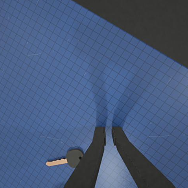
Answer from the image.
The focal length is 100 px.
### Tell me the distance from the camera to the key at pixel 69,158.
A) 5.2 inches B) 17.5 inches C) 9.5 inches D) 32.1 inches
A) 5.2 inches

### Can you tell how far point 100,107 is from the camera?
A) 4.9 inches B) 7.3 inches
A) 4.9 inches

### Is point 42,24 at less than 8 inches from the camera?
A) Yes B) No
A) Yes

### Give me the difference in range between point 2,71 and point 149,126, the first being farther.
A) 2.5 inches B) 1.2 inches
B) 1.2 inches

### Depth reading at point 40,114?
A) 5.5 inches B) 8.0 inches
A) 5.5 inches

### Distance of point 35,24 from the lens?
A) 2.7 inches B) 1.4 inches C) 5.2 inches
C) 5.2 inches

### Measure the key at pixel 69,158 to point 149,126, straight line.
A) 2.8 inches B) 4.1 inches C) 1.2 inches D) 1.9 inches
B) 4.1 inches

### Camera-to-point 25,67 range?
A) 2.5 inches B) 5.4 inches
B) 5.4 inches

